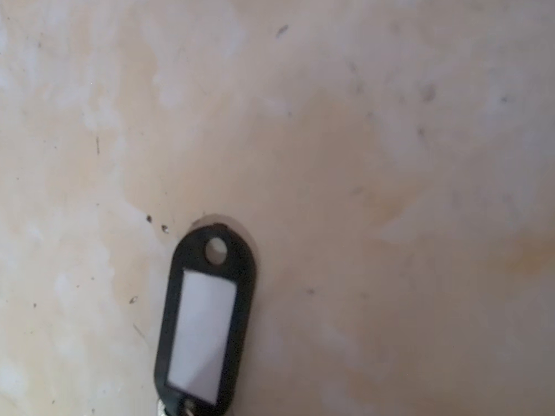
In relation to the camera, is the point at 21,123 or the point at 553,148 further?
the point at 21,123

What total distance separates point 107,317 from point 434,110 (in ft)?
0.31

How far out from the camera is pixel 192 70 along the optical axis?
95 mm

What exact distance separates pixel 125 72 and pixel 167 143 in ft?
0.08

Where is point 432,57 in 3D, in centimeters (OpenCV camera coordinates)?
(2.7, -2.6, 8.1)

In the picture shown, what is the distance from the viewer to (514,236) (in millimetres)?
78

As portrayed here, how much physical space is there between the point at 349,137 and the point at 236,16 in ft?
0.12

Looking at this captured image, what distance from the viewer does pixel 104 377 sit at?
0.335 feet

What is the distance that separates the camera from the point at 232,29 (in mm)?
92

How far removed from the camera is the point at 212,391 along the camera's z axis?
8.9 cm

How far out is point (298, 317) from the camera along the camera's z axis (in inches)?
3.43

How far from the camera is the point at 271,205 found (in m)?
0.09

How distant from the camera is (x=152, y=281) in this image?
9.7cm

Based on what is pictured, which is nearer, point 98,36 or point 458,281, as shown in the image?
point 458,281

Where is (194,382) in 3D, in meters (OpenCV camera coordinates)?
(-0.021, 0.042, 0.090)

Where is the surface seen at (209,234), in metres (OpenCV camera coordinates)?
(-0.017, 0.006, 0.092)

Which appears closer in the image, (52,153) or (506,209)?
(506,209)

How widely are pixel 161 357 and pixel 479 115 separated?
0.09m

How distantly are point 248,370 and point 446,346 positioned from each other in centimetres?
4.2

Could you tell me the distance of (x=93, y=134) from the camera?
4.07 inches

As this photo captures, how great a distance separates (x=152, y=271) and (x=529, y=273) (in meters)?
0.08
